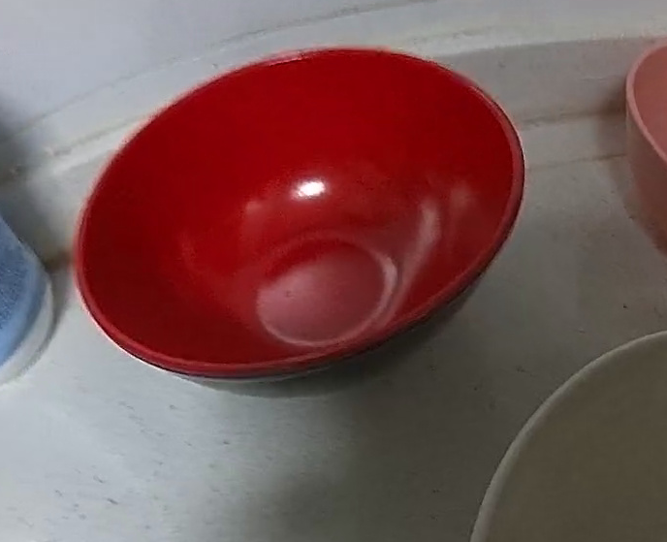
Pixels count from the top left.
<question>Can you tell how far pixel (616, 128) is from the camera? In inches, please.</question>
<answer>Approximately 9.2 in.</answer>
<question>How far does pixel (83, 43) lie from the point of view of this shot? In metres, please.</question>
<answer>Roughly 0.190 m from the viewpoint.</answer>
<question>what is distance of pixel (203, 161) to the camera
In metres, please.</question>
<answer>Somewhere near 0.186 m.</answer>
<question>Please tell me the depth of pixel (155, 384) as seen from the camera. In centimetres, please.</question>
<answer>About 19.1 cm.</answer>
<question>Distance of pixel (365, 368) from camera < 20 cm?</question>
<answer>Yes.</answer>
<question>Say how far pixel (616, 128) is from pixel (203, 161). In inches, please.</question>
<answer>The distance is about 6.7 in.</answer>
